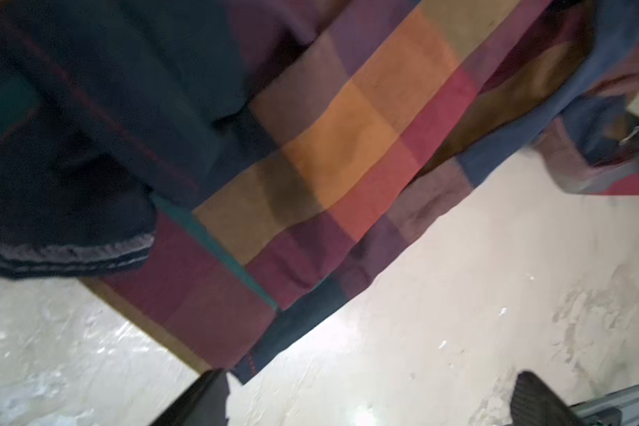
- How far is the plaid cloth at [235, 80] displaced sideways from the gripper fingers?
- 5.3 cm to the left
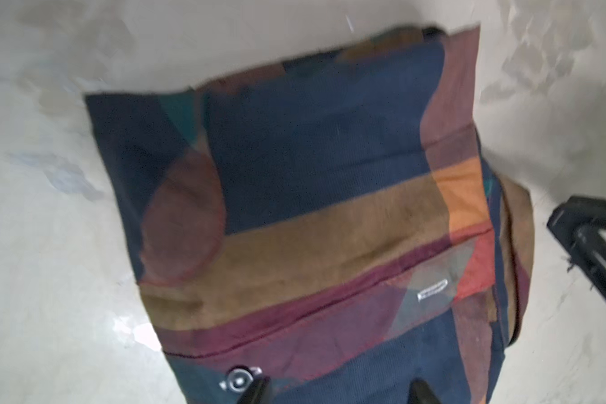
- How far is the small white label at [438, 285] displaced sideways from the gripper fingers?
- 6.2 cm to the right
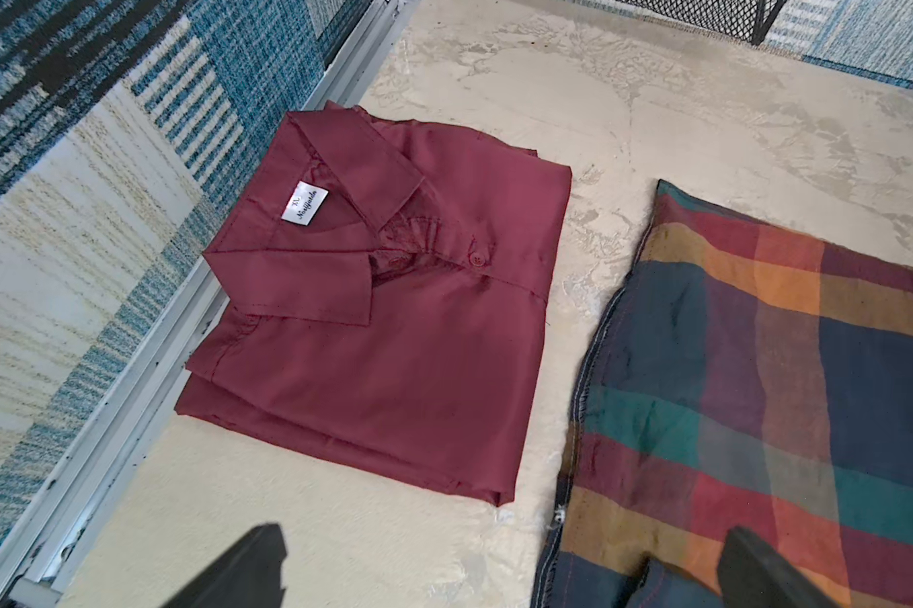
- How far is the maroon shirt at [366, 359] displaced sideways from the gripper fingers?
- 8.6 cm to the left
